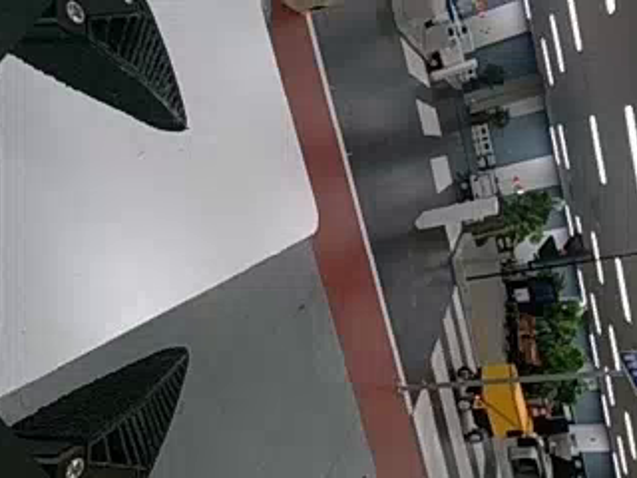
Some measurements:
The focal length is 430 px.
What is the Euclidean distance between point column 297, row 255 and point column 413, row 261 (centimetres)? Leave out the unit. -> 236
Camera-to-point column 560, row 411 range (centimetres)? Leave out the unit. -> 889
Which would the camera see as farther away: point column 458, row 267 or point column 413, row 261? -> point column 458, row 267
